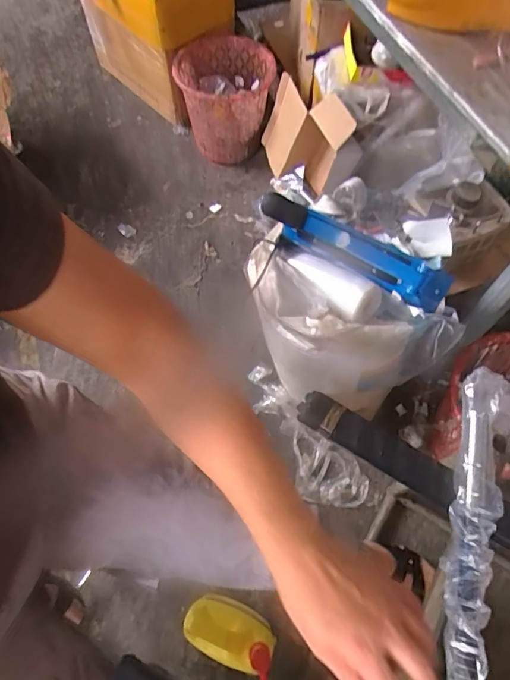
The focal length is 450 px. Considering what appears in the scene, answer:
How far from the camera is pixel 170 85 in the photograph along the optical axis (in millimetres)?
1330

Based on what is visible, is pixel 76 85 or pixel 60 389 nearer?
pixel 60 389

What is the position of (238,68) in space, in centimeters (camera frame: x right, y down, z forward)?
(-4.9, -78.4, 129.5)

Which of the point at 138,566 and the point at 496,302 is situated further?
the point at 496,302

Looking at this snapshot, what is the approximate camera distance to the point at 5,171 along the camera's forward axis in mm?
234

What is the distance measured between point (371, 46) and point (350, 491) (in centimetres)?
98.1

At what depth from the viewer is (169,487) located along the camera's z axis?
0.47 m

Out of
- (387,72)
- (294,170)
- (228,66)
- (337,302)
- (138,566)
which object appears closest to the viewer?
(138,566)

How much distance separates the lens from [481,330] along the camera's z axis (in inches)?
31.42

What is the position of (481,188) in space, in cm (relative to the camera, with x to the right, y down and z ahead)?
(47.7, -31.8, 94.3)

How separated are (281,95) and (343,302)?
0.71 meters

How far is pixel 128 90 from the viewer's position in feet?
4.96

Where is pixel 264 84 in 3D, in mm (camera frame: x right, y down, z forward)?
(28, -731, 1281)

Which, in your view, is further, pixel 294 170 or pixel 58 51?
pixel 58 51

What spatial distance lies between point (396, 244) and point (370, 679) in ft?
2.00

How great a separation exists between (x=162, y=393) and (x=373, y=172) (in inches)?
38.81

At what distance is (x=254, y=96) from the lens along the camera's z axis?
122.4 cm

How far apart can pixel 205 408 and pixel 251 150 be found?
1161mm

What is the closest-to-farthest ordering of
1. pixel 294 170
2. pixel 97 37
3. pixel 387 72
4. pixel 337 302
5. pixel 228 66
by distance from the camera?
1. pixel 337 302
2. pixel 387 72
3. pixel 294 170
4. pixel 228 66
5. pixel 97 37

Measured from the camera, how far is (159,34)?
1209mm

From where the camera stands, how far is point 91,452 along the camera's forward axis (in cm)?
45.2

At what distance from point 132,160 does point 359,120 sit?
2.480 ft

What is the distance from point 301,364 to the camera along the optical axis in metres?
0.79
